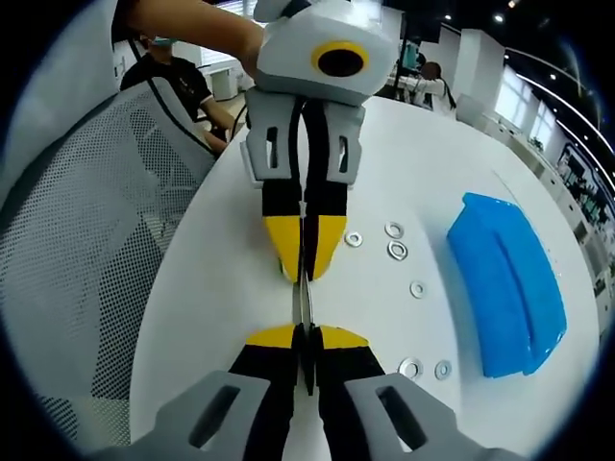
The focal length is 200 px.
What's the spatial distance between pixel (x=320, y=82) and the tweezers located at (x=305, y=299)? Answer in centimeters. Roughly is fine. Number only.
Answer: 14
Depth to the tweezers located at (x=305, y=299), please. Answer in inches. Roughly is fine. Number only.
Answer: 5
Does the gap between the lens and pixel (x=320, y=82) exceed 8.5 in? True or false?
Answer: False
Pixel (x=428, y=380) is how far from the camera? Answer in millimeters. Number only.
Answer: 96
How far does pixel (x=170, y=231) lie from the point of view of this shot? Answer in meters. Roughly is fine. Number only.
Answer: 0.19
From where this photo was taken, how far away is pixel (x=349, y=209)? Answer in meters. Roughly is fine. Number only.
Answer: 0.19
